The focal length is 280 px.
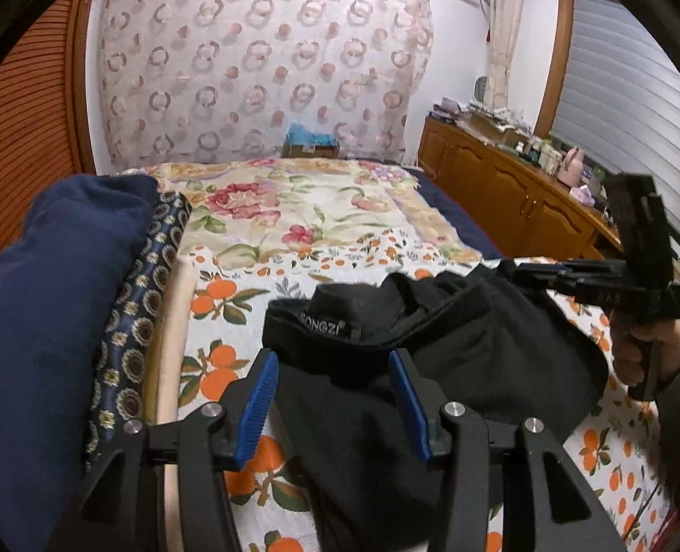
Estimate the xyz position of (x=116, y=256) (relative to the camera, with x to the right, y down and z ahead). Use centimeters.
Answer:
(-11.5, -1.1, 11.0)

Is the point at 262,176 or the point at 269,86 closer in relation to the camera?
the point at 262,176

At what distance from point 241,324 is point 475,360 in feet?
0.551

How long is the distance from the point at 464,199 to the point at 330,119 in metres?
1.045

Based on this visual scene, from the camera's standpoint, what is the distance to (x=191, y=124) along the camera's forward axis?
1427mm

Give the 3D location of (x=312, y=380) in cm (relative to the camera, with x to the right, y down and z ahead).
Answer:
(-1.5, 5.8, 14.7)

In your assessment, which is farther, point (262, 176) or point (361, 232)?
point (262, 176)

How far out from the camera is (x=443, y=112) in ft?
5.615

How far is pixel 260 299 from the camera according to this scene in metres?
0.224

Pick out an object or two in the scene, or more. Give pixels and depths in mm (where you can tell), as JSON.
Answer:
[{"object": "wooden cabinet", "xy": [509, 187], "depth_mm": 1277}, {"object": "floral blanket", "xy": [292, 204], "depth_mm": 908}, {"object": "black garment", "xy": [429, 358], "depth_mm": 153}, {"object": "waistband", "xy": [324, 329]}]

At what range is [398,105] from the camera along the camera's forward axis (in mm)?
1706

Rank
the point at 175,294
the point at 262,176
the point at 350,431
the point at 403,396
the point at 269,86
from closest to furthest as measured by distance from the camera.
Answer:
1. the point at 403,396
2. the point at 350,431
3. the point at 175,294
4. the point at 262,176
5. the point at 269,86

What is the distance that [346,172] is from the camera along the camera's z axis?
116.4cm

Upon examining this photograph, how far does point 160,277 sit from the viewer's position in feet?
0.456

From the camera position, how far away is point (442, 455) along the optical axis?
61mm

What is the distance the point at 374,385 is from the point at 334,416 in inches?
1.08

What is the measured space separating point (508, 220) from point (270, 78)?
1.655 meters

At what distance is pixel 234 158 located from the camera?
168.3 cm
